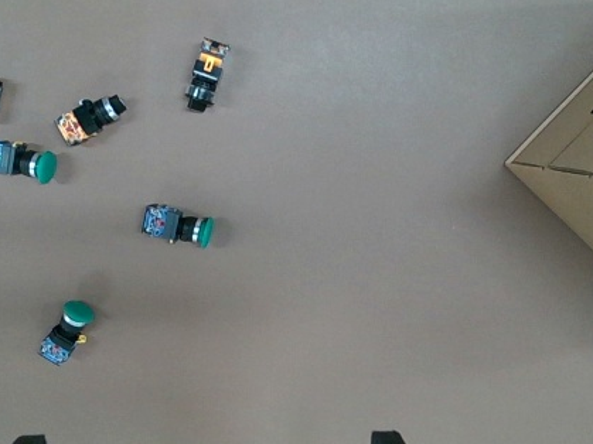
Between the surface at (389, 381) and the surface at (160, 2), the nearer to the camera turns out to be the surface at (160, 2).
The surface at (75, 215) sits 25.2 inches from the camera.
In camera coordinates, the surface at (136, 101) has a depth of 24.5 inches.
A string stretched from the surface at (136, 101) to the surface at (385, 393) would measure 18.8 inches.
